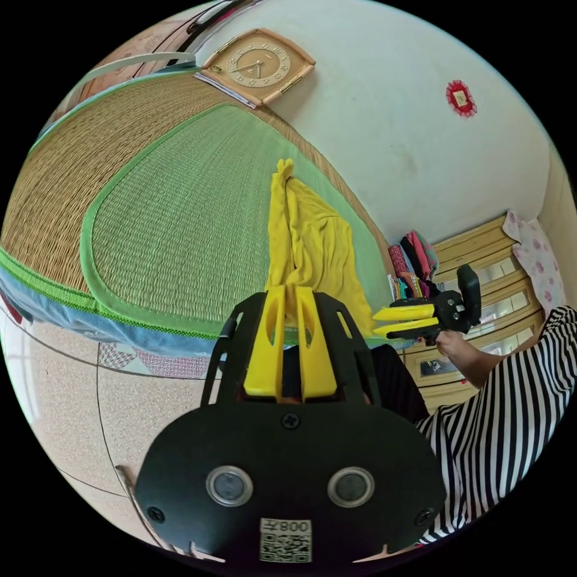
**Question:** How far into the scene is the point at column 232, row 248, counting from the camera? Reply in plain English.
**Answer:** It's 21.1 cm away.

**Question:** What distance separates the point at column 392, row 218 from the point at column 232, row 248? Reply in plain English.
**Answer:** It comes to 151.3 cm.

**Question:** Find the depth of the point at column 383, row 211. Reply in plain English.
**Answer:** About 117.5 cm from the camera.

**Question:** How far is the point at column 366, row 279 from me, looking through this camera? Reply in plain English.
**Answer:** It's about 60.4 cm away.

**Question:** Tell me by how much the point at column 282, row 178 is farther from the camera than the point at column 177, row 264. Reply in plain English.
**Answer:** 18.2 cm behind.

